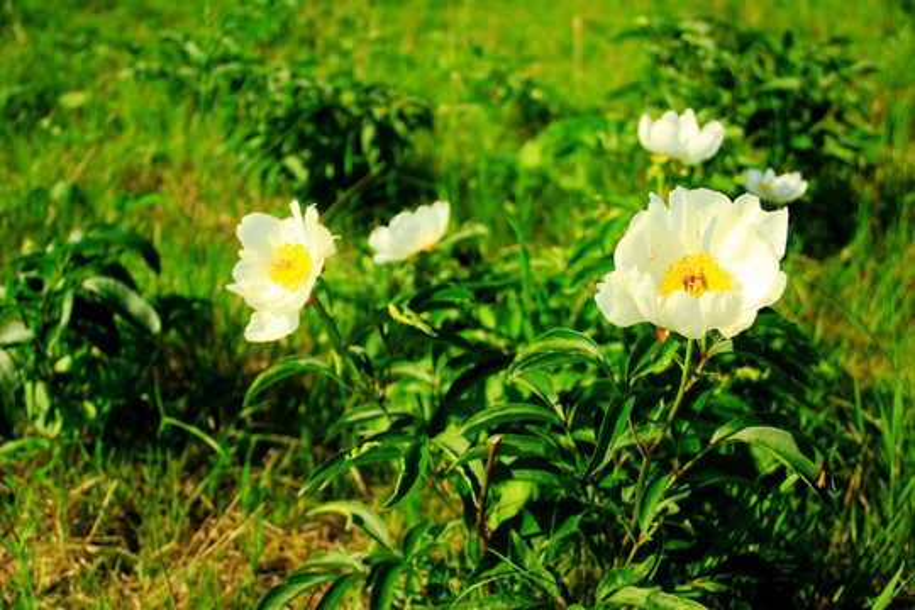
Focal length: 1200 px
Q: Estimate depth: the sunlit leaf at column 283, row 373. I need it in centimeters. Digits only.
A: 75.7
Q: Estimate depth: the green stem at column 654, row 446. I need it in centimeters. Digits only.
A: 69.0
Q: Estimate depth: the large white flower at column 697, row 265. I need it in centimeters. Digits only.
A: 68.6
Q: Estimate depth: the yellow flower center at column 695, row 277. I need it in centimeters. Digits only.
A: 68.3
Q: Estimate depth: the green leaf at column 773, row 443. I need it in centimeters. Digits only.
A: 66.9
